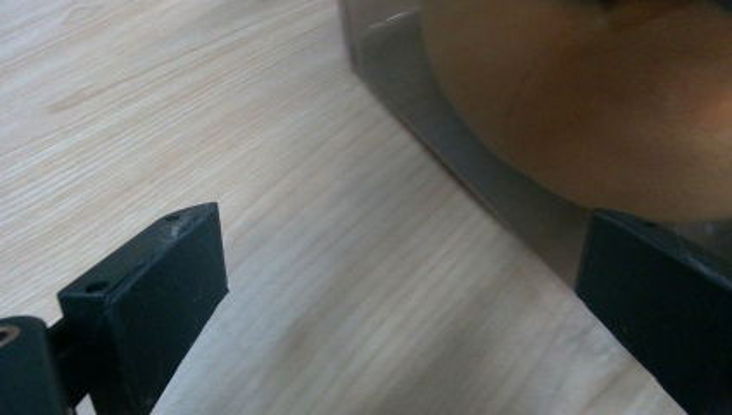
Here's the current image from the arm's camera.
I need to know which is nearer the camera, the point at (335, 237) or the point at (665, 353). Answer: The nearer one is the point at (665, 353).
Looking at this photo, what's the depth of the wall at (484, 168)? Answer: The depth is 15.5 cm.
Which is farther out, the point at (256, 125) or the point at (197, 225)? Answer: The point at (256, 125), by depth.
